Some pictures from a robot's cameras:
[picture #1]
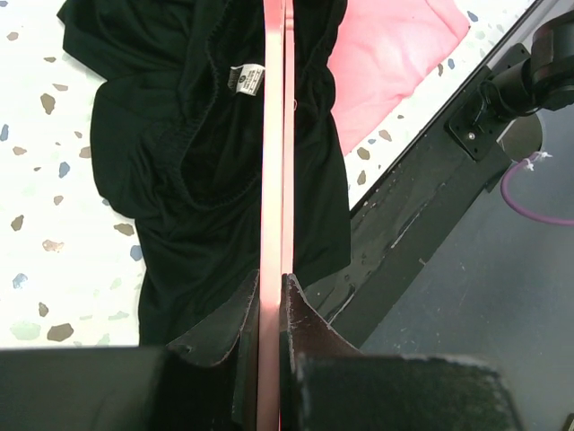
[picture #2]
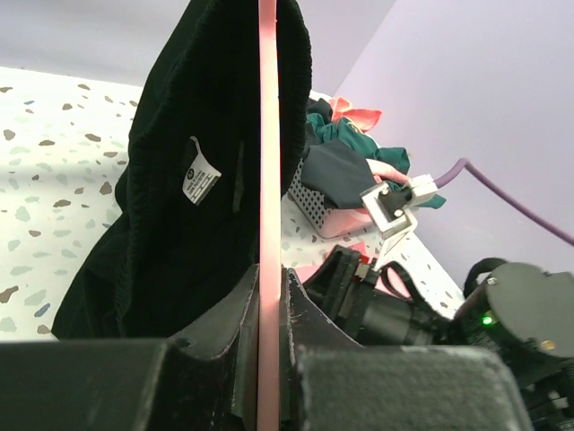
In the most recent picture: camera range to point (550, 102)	66 cm.
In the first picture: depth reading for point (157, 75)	34 cm.
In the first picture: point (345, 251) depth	41 cm.
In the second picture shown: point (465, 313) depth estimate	21 cm.
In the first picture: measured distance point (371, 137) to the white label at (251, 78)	18 cm.
